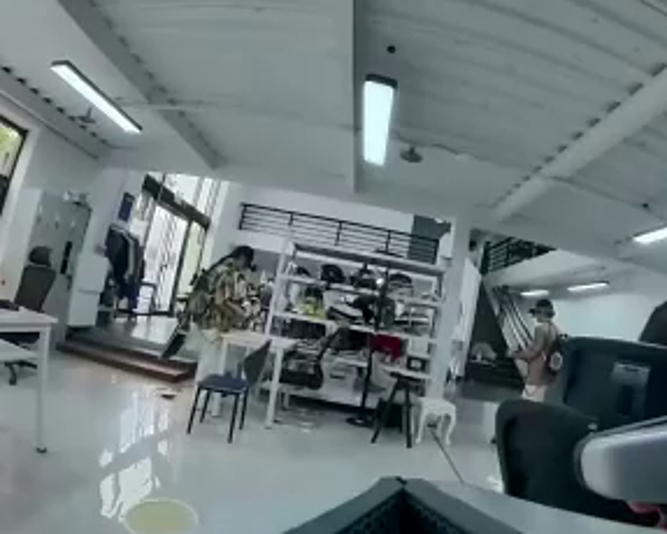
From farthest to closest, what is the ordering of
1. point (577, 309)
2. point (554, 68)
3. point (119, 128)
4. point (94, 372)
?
point (577, 309) → point (119, 128) → point (94, 372) → point (554, 68)

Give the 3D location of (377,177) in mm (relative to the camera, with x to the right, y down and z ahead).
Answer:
(541, -1150, 4431)

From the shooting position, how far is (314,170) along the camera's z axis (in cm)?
469.9

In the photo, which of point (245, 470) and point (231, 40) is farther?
point (231, 40)

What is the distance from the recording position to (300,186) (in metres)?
4.75

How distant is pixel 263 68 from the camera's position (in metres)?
2.73

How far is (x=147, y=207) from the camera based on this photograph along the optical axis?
18.932 ft

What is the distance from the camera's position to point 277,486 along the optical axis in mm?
1926

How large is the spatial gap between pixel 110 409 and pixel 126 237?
3.63 m

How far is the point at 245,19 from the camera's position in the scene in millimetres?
2206

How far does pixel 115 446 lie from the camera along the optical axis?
79.50 inches

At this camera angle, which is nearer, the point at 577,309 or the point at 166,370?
the point at 166,370

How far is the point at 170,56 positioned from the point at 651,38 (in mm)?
3422

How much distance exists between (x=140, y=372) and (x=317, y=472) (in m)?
2.80

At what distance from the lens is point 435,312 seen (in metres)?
4.14

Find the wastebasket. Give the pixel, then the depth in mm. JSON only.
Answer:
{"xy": [161, 516], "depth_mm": 1342}

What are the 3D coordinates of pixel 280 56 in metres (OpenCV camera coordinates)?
(-0.445, -1.611, 2.560)

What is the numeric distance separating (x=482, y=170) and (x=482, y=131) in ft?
2.54
